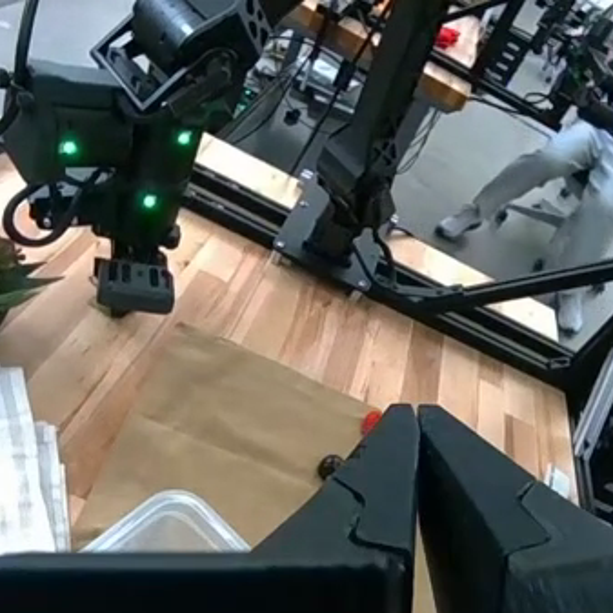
<question>How far away does the container @ (175, 524) sit from the point where this was shot in centimetres?</question>
<answer>38.4</answer>
<question>Left/right offset of the container @ (175, 524) with respect to the end effector in centimetres? Use signs: + is right.</question>
<answer>-13.9</answer>
<question>How far should the fingers shift up or down, in the wrist frame, to be in line with the container @ (175, 524) in centimetres? Use signs: + is down.</question>
<answer>19.4</answer>
